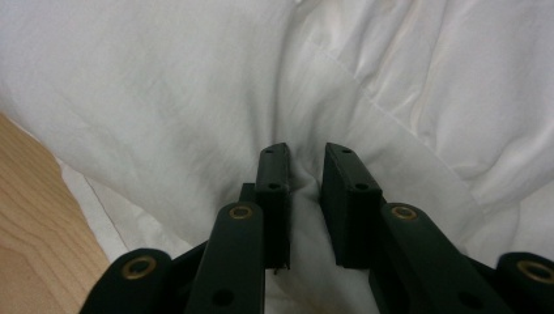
Operator: Need depth of the white cloth at pixel column 163, row 85 from the camera. Give it in meters.
Robot: 0.146 m
Operator: I need to know: is point column 484, row 134 over 0.06 m from the camera?
Robot: yep
Operator: please estimate depth for point column 114, row 110
Give it in meters.
Robot: 0.147 m
Operator: How far is the white cloth at pixel column 163, row 85 from point column 114, row 110? Give it in meters.
Robot: 0.029 m
Operator: I need the actual distance from point column 234, row 209 to point column 239, row 230, not the on-screen one. Give it in meters.
Robot: 0.009 m
Operator: Looking at this photo, what's the depth of point column 234, row 209? Give it in meters.
Robot: 0.074 m
Operator: Find the distance between point column 421, row 178 and the camera. Give it in meters.
Robot: 0.137 m
